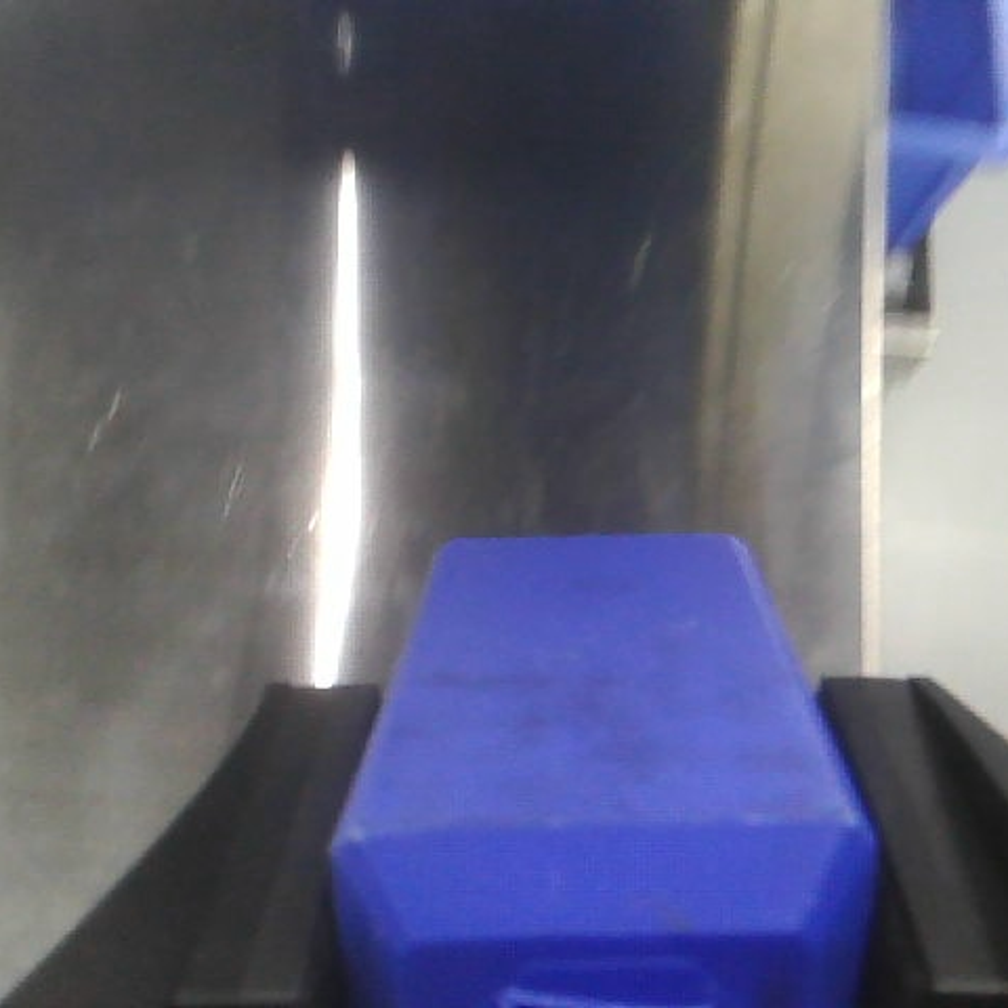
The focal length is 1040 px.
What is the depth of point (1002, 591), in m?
0.974
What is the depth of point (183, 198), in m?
0.316
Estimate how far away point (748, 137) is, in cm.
31.7
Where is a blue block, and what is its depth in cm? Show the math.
Location: (603, 813)
Edges: (360, 771), (845, 771)
Span in pixels = 845 - 360 = 485 px
Real span: about 3.9 cm
Depth = focal length * real span / span in pixels = 1040 * 3.9 / 485 = 8.4 cm
